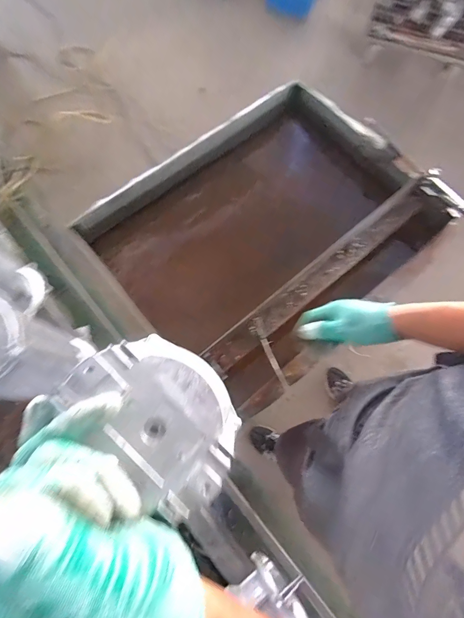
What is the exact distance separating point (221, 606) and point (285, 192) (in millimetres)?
949

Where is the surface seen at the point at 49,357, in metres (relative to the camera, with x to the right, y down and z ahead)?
(-0.267, 0.073, 0.482)

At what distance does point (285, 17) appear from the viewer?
6.707 feet

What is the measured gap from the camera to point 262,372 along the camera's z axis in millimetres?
844

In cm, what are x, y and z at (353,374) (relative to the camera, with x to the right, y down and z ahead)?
(54.2, 29.3, 137.9)

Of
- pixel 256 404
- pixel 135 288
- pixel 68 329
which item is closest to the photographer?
pixel 256 404

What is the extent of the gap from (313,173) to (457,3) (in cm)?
163.4

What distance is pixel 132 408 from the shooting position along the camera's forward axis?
0.21 metres

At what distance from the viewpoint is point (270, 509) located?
49.38 inches

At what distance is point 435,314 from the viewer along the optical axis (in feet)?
1.32

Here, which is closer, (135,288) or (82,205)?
(135,288)

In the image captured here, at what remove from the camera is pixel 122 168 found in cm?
177.7

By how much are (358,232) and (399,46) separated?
182.9cm

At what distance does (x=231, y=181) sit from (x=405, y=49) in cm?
170.5

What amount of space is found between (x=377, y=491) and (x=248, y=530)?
1.12 metres

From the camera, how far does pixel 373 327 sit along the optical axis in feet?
1.46

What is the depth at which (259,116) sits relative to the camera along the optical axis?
881mm

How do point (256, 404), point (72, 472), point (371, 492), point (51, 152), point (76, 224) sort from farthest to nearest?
point (51, 152)
point (76, 224)
point (256, 404)
point (371, 492)
point (72, 472)

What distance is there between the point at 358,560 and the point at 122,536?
0.21m

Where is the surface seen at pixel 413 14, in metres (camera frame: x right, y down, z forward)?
(0.973, -1.562, 1.786)

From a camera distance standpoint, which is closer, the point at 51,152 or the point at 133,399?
the point at 133,399

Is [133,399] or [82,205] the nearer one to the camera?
[133,399]

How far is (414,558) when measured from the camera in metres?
0.20
